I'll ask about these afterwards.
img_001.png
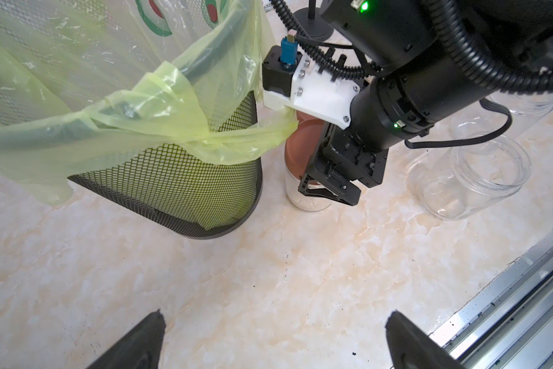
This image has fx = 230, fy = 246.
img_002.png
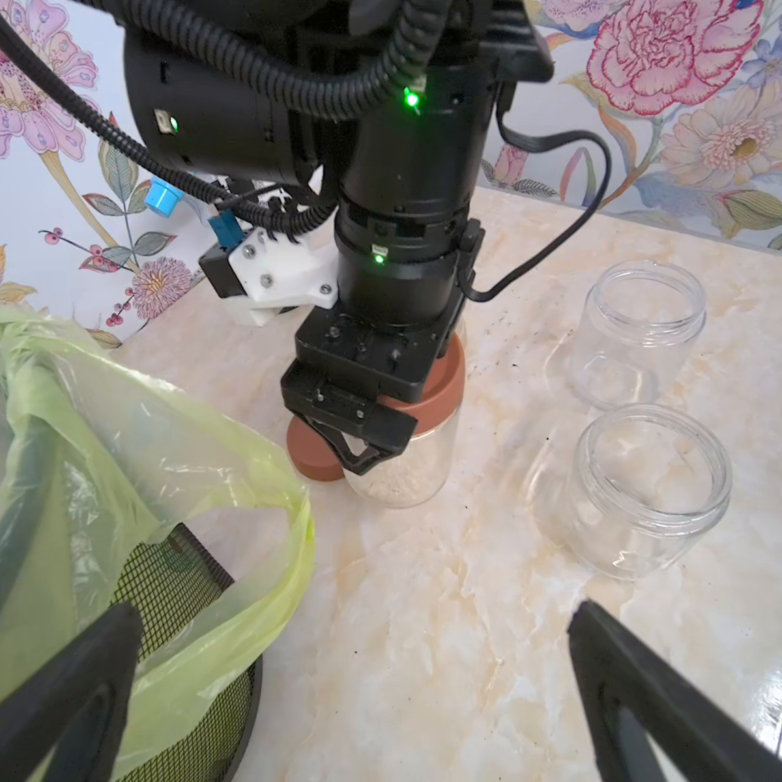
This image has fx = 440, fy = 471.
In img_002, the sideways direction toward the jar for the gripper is right.
